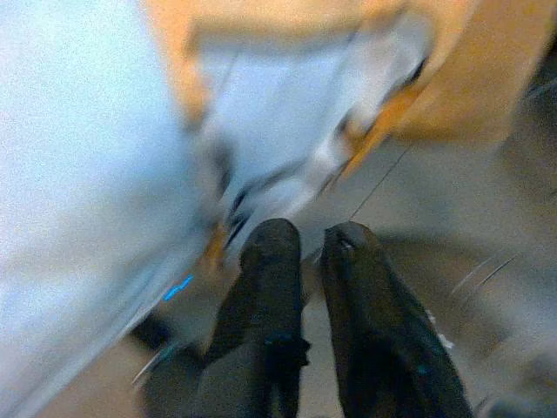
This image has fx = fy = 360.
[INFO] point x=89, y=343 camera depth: 19 cm
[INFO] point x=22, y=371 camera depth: 15 cm
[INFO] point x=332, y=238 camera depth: 9 cm
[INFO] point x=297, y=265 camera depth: 8 cm
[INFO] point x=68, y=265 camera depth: 15 cm
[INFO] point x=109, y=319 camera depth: 19 cm
